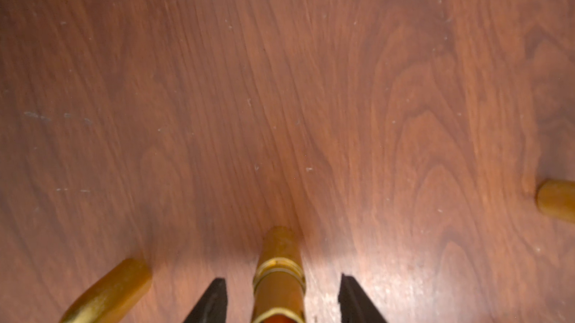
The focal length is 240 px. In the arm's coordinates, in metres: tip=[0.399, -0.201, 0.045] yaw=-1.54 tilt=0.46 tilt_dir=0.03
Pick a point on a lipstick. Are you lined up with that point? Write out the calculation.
Lipstick: at (277, 300)
Going straight down, the gripper lands at: (286, 285)
Gap right in the image ≈ -0.002 m
Gap up in the image ≈ 0.008 m, after correcting for the viewing angle (in raw pixels, the point is below the landing spot)
Image right, in the arm's axes = (cos(yaw), sin(yaw)) = (cos(-1.54), sin(-1.54)) = (0.031, -1.000)
Image up, in the arm's axes = (-sin(yaw), cos(yaw)) = (1.000, 0.031)
Move = gap right × image right + gap up × image up = -0.002 × (0.031, -1.000) + 0.008 × (1.000, 0.031) = (0.008, 0.002) m
New position = tip + move = (0.399, -0.201) + (0.008, 0.002) = (0.407, -0.199) m
Length of the move = √(0.008² + 0.002²) = 0.008 m
Lined up (within 0.02 m)? 0.008 < 0.02, so yes
